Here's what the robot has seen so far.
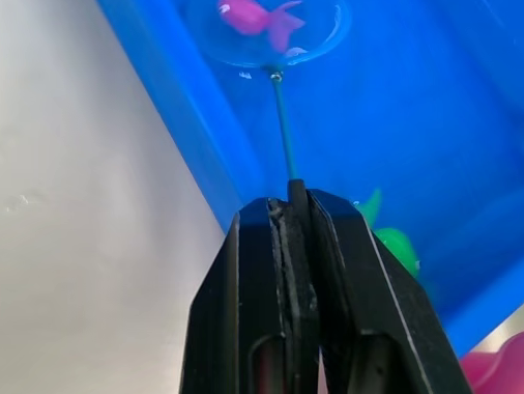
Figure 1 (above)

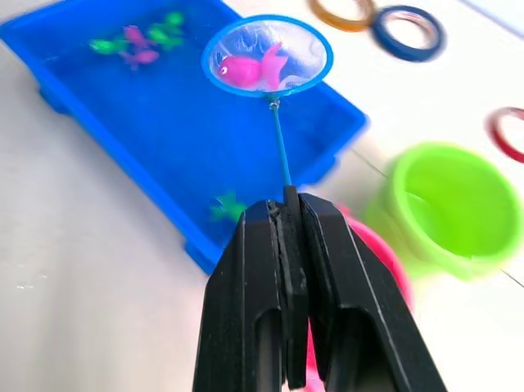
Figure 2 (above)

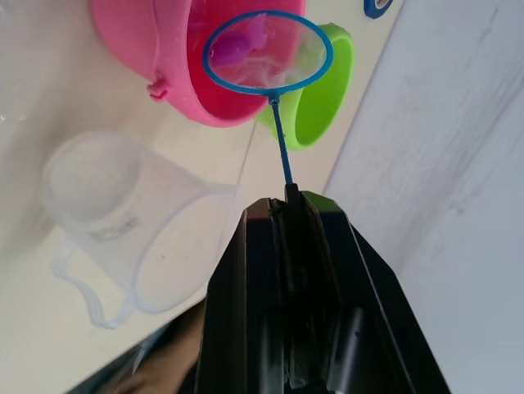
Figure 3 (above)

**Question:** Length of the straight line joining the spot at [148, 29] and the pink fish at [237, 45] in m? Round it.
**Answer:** Approx. 0.06 m.

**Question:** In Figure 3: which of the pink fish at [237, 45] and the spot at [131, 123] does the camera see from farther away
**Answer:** The spot at [131, 123].

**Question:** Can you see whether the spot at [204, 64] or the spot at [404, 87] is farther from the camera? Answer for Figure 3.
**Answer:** The spot at [404, 87].

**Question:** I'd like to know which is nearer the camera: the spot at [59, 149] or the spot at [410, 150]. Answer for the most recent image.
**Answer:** The spot at [59, 149].

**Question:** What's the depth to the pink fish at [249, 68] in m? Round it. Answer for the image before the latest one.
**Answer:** Approx. 0.19 m.

